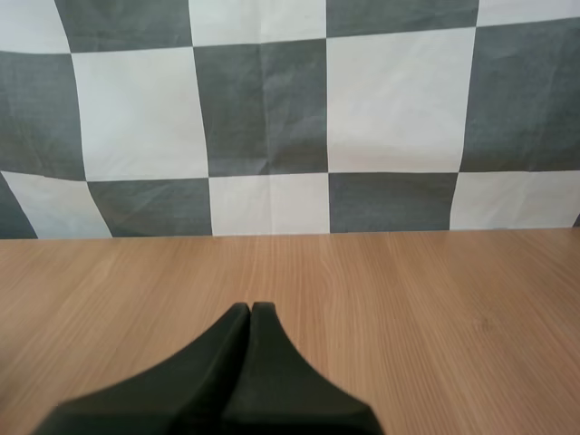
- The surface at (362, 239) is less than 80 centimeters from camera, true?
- Yes
